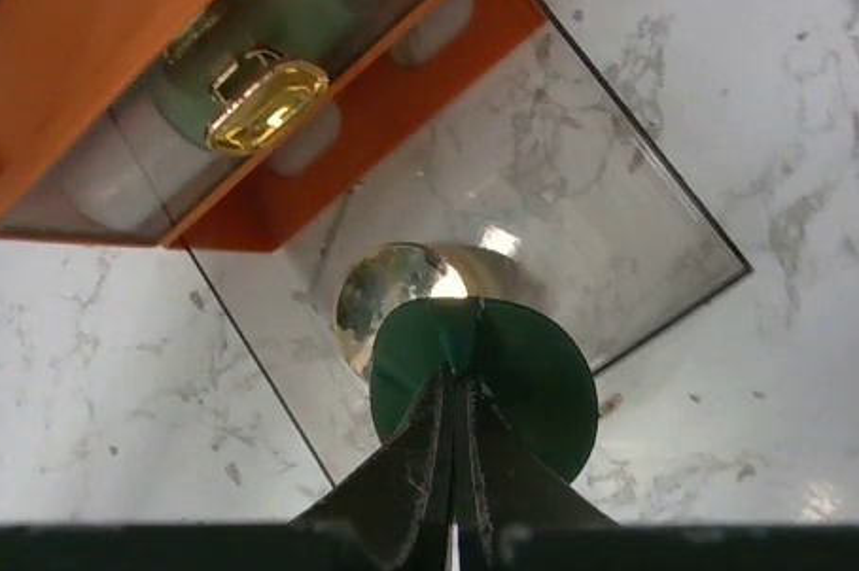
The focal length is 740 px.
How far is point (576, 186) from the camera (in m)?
0.298
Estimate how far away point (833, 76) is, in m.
0.266
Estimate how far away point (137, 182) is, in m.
0.232
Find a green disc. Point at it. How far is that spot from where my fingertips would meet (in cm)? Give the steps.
Where the fingertips would meet: pixel (456, 391), depth ~ 14.9 cm
Green disc: pixel (517, 362), depth ~ 14.8 cm
Ahead = object depth - fingertip depth = 14.8 - 14.9 = -0.1 cm
Right of the fingertips ~ 1.2 cm
Down from the fingertips ~ -0.6 cm
Distance = sqrt(ahead**2 + right**2 + down**2) = sqrt((-0.1)**2 + 1.2**2 + (-0.6)**2) = 1.3 cm
